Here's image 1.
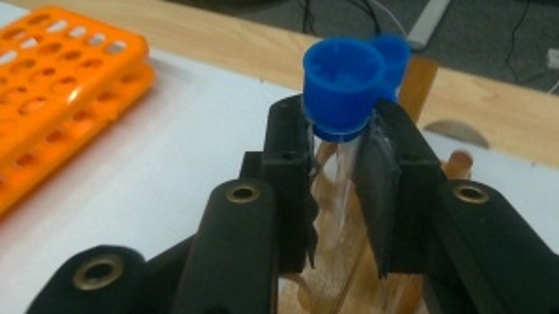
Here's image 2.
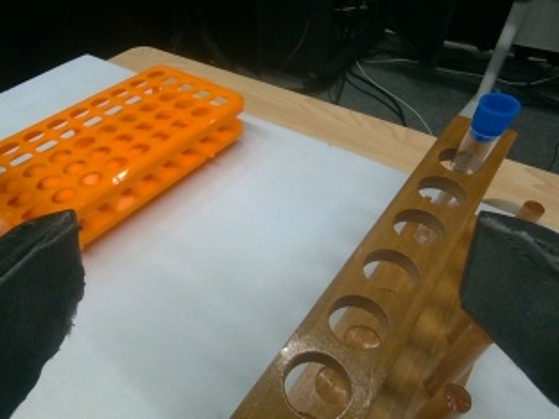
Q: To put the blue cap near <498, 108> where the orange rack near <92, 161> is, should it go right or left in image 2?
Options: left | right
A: left
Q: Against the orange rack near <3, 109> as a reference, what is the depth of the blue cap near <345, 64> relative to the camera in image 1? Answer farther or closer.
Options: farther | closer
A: closer
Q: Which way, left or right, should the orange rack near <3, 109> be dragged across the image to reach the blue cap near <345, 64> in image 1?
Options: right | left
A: right
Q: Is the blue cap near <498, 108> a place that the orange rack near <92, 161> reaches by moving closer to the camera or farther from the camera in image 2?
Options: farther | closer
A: closer
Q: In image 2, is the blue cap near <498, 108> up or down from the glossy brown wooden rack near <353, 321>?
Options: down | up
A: up
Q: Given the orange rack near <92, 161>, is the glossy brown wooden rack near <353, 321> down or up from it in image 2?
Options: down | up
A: down
